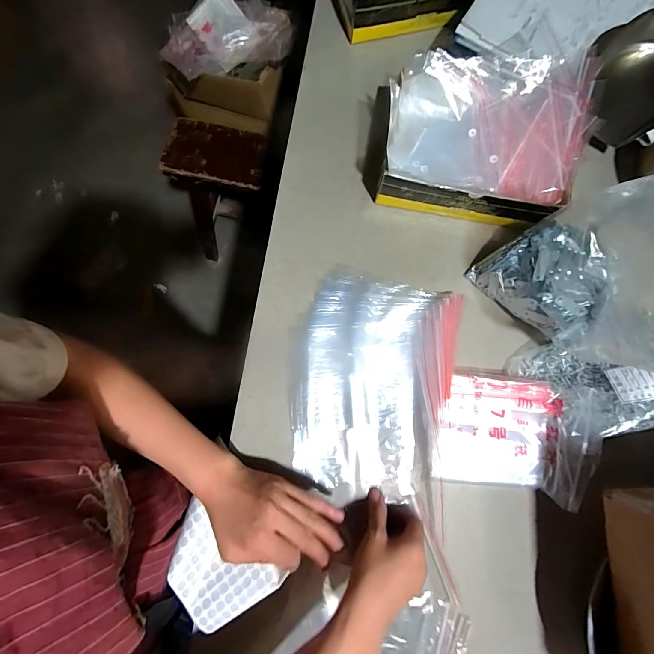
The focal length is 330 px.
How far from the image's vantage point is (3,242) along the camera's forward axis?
129.2cm

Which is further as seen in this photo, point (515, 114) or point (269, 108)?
point (269, 108)

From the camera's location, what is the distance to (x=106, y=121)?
146.0cm

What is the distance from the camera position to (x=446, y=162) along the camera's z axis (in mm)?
483

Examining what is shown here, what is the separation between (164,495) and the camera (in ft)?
1.27

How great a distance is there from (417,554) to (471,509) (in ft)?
0.39

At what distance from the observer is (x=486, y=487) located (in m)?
0.45

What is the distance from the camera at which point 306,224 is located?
0.50 meters

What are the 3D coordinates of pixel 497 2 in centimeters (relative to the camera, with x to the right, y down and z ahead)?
(24.6, -46.8, 45.8)

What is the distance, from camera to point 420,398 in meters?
0.45

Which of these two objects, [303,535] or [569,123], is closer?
[303,535]

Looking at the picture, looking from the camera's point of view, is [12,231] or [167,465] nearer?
[167,465]

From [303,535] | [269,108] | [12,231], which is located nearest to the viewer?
[303,535]

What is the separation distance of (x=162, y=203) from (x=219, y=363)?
71.1 cm

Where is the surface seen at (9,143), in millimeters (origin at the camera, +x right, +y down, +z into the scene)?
(-1377, -800, 1388)

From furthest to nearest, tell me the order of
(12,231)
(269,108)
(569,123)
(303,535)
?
1. (12,231)
2. (269,108)
3. (569,123)
4. (303,535)

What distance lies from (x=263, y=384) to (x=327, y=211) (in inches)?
10.85

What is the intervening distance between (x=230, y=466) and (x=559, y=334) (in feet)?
1.48

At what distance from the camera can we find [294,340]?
1.546 feet

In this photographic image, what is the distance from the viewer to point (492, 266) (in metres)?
0.46

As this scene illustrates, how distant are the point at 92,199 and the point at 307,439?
1.46 meters

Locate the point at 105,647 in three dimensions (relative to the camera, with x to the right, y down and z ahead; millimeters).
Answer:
(-136, 196, 213)

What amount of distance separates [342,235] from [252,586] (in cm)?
45.9
